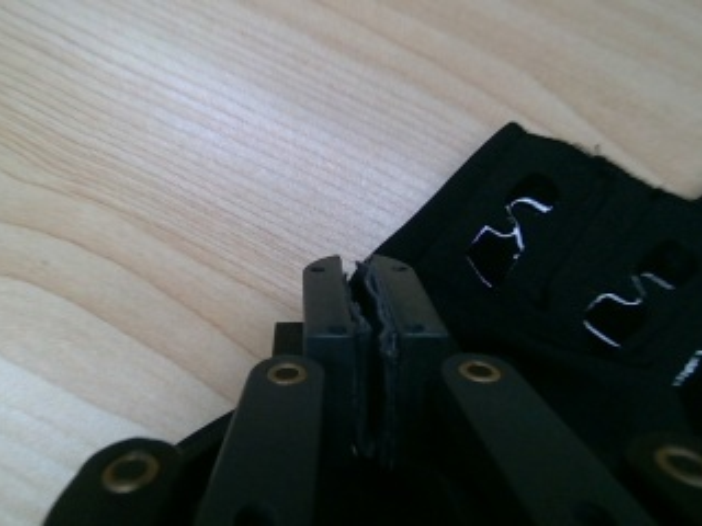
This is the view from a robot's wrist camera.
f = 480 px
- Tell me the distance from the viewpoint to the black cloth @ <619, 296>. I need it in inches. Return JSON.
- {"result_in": 4.4}
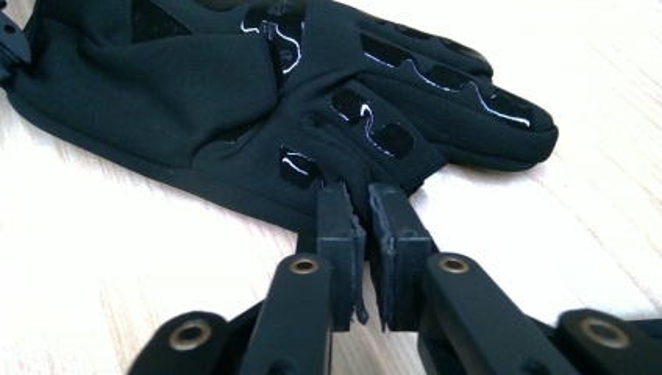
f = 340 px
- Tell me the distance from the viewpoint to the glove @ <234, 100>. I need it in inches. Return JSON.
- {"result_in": 4.1}
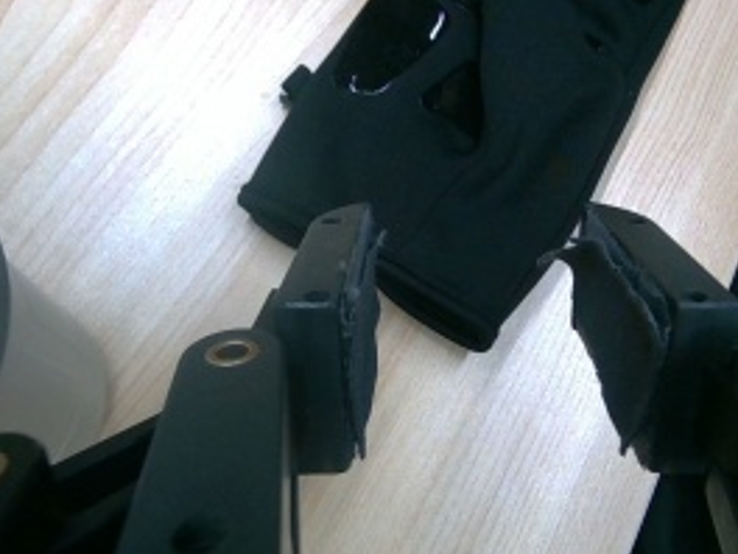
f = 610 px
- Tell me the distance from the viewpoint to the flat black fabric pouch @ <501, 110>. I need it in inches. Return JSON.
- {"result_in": 7.4}
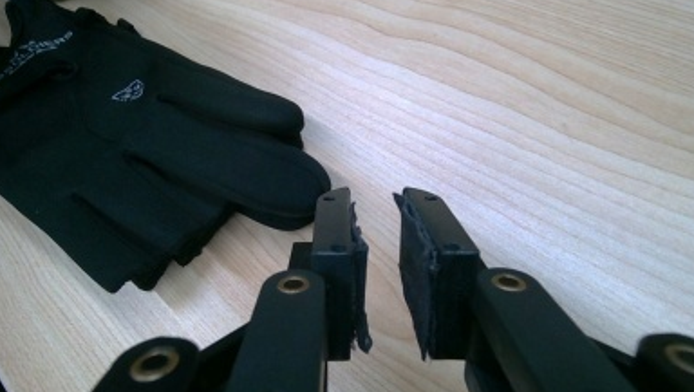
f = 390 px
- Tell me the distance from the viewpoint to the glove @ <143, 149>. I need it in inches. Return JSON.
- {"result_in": 6.5}
